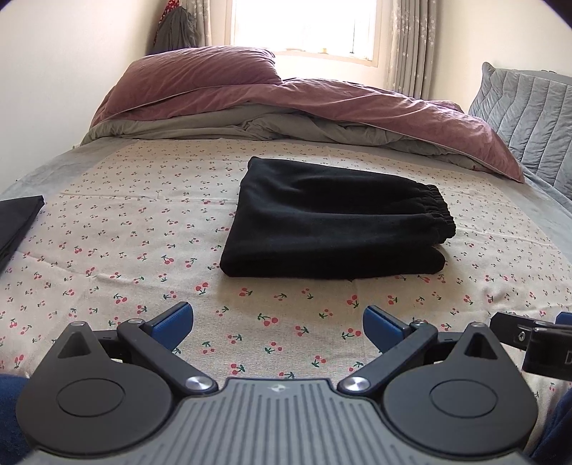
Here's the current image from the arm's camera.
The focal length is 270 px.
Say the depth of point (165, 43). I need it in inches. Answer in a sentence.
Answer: The camera is separated from point (165, 43) by 64in.
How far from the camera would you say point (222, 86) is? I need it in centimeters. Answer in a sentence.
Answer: Relative to the camera, point (222, 86) sits at a depth of 74cm.
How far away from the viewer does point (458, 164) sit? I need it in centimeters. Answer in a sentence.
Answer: Measured from the camera, point (458, 164) is 76cm away.
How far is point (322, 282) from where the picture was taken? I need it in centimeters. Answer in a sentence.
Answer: From the lens, point (322, 282) is about 28cm away.
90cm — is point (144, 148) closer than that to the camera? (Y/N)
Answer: Y
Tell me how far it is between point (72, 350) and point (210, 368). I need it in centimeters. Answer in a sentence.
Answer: The direct distance between point (72, 350) and point (210, 368) works out to 14cm.
